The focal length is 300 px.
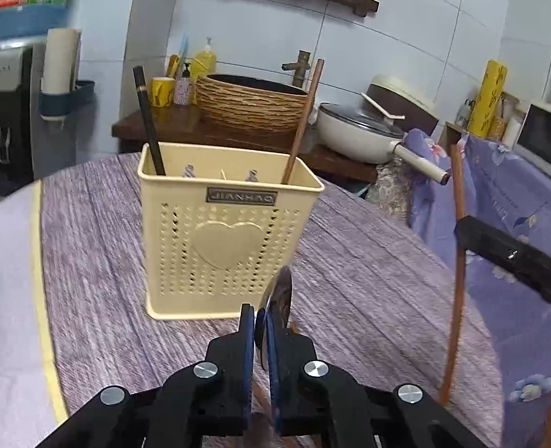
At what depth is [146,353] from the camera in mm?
233

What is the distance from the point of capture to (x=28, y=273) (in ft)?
0.83

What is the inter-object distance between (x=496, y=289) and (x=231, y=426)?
1.00 m

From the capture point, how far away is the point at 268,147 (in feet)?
2.62

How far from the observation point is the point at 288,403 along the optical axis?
0.07 metres

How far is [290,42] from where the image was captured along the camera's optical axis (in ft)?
3.41

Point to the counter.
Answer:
(382, 277)

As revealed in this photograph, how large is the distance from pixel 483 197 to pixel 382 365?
3.146 ft

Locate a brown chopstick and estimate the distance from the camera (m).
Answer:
(305,115), 0.273 m

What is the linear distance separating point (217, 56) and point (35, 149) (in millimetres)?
774

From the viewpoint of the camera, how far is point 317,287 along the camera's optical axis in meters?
0.37

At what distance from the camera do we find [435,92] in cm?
115.1

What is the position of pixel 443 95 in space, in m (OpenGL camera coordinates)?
(0.784, 0.598, -1.155)

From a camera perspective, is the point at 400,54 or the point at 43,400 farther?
the point at 400,54

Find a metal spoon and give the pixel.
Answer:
(279,297)

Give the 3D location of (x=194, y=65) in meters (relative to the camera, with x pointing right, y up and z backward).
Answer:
(-0.297, 0.601, -0.994)

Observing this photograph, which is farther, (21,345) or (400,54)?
(400,54)

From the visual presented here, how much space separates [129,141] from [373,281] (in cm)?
79.9

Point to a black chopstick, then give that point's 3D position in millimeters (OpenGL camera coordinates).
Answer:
(148, 120), at (-104, 87, -224)

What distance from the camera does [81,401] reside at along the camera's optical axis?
0.568 feet

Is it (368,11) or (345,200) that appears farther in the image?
(368,11)
